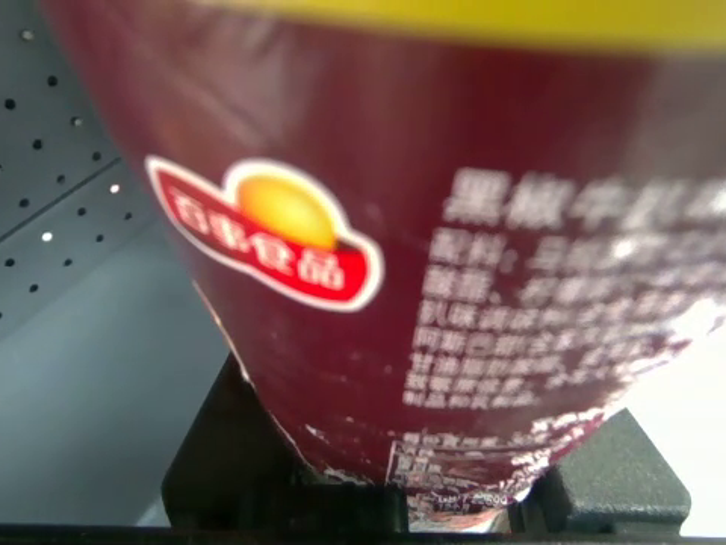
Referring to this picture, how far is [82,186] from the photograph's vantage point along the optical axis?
28.8 centimetres

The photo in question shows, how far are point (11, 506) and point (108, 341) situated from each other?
0.426 feet

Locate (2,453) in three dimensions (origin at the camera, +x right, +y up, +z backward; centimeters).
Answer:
(-23.4, -11.7, -31.1)

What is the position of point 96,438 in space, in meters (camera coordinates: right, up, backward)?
(-0.205, -0.127, -0.372)

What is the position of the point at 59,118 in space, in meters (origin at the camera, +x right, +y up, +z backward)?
(-0.164, 0.083, -0.263)

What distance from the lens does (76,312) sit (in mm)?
318

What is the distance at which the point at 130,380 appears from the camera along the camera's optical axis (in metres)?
0.380

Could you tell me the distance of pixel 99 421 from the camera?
369 mm

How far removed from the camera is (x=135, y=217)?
0.327 m

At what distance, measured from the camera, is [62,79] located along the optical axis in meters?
0.255

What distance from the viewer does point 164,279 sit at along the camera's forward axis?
36.6cm

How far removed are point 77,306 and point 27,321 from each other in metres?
0.030

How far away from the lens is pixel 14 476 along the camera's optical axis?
1.066 feet

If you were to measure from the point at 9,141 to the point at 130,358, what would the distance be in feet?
0.595

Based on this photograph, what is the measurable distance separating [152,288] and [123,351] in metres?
0.052

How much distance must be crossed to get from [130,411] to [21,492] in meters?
0.087

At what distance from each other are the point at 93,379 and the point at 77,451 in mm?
62

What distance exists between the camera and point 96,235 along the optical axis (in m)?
0.307
